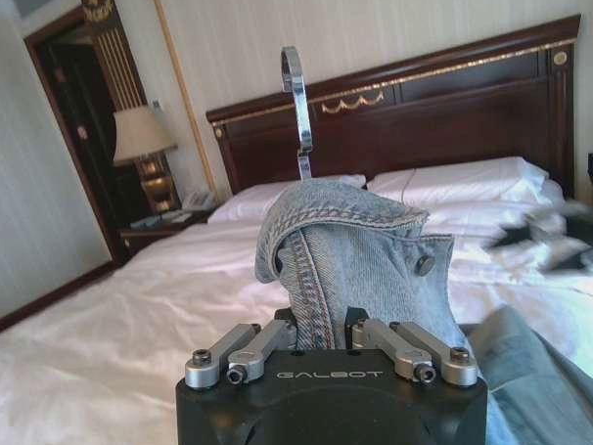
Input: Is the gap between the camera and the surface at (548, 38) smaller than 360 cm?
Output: Yes
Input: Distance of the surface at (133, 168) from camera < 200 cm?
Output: No
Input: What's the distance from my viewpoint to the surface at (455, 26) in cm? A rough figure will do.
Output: Estimated at 174 cm.
